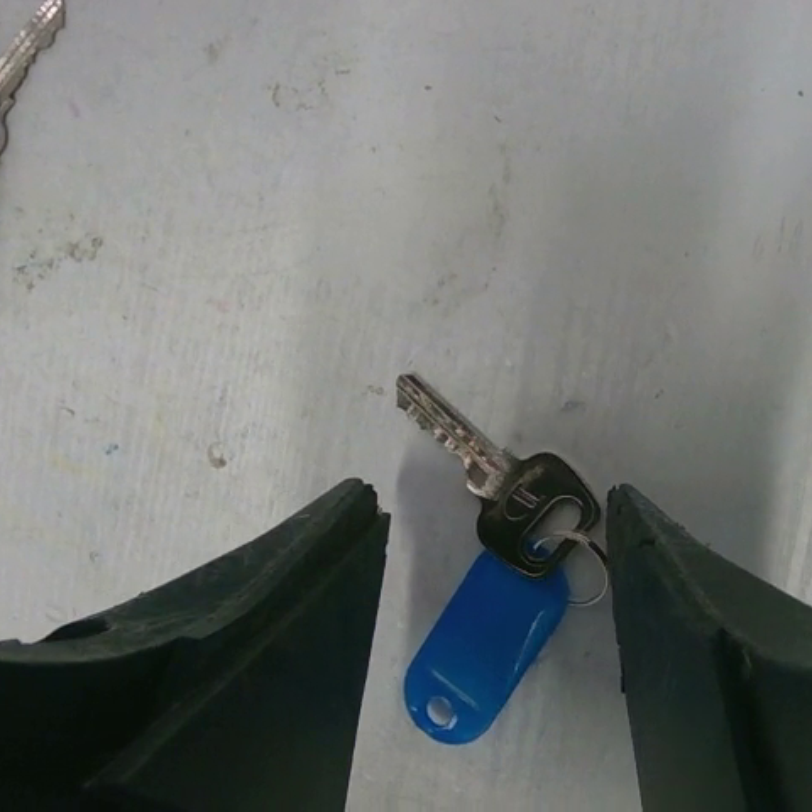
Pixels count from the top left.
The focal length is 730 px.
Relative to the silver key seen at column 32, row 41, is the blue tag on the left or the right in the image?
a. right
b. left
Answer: a
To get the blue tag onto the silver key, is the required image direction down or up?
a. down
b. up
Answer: b
